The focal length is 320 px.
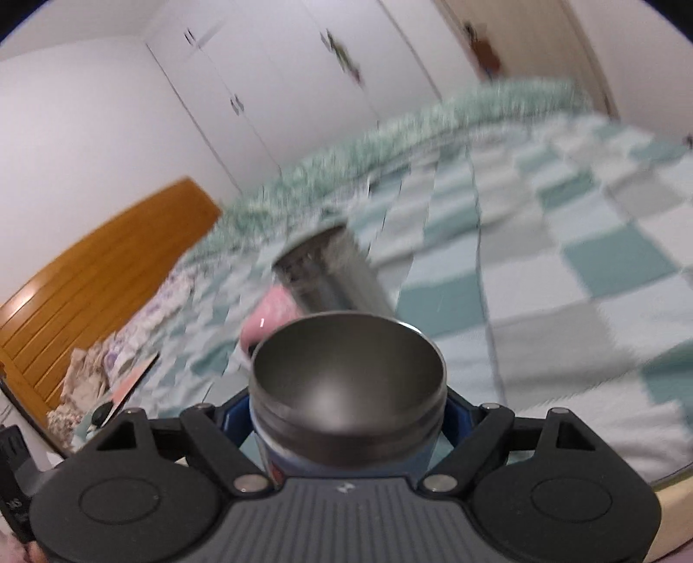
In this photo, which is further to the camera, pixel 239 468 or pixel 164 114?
pixel 164 114

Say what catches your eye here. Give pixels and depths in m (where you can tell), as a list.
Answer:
- wooden headboard [100, 277]: 1.256 m
- blue cartoon cup [347, 390]

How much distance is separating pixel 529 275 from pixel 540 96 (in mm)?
870

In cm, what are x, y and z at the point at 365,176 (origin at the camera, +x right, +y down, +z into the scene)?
(5.8, -44.2, 98.4)

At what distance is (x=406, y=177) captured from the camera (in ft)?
2.83

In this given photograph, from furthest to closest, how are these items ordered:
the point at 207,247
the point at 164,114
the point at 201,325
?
1. the point at 164,114
2. the point at 207,247
3. the point at 201,325

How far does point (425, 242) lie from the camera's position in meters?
0.47

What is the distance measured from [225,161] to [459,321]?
2.66m

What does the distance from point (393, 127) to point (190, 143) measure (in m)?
1.97

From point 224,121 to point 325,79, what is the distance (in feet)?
3.00

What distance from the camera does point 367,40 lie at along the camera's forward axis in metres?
1.54

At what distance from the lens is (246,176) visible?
7.851 ft

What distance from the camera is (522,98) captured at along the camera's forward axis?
0.73 meters

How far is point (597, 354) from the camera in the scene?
16.9 cm

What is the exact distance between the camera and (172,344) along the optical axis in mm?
798

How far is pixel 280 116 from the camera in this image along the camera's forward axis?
6.625 feet

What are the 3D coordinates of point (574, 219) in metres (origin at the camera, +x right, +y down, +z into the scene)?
(0.275, -0.112, 0.309)

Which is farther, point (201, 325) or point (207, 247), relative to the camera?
point (207, 247)
